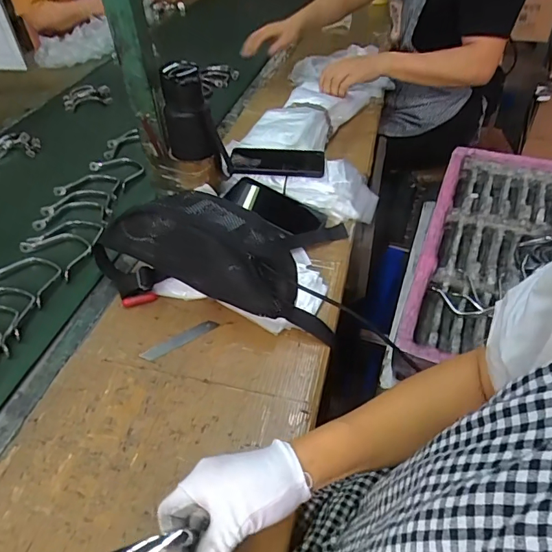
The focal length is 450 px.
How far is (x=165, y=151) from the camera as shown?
72.0cm

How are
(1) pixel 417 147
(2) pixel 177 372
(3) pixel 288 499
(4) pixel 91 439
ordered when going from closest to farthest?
(3) pixel 288 499 < (4) pixel 91 439 < (2) pixel 177 372 < (1) pixel 417 147

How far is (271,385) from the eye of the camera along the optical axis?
534 millimetres

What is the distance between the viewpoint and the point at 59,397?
534 millimetres

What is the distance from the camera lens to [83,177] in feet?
2.881

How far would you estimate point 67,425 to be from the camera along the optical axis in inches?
19.90

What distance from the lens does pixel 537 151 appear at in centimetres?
180.6

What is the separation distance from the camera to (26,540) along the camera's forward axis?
0.419m

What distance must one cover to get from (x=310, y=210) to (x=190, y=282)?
0.866 ft

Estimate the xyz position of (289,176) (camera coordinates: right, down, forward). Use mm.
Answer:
(23, -169, 770)

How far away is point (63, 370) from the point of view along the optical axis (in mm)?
561

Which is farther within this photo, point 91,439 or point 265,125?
point 265,125

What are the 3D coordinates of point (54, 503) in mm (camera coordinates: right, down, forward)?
(-217, 223, 442)

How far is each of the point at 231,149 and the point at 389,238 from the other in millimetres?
1068

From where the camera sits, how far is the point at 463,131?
1255mm

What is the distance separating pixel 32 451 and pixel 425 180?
110.1 centimetres

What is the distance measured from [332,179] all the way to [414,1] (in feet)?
2.116

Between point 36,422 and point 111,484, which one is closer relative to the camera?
point 111,484

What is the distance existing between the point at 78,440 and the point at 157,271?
0.765ft

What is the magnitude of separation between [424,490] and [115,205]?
71.7cm

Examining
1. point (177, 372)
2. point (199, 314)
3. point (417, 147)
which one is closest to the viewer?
point (177, 372)

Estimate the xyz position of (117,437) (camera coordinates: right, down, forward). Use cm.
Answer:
(-17.2, 17.5, 49.2)

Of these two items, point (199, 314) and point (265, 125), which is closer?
point (199, 314)
